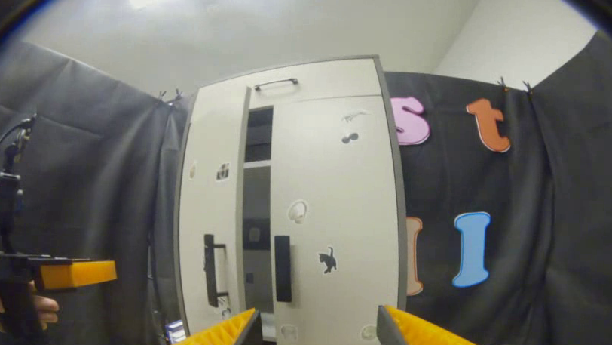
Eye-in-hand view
Q1. Relative to the camera, is the spot at pixel <261, 123> nearer than the spot at pixel <394, 146>? Return a boolean.
A1. false

Q2. am i right that the cabinet at <292, 235> is further from camera than the spot at pixel <485, 294>
Return a boolean.
A2. false

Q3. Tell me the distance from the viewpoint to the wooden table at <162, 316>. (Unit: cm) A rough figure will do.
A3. I don't see any wooden table in this image.

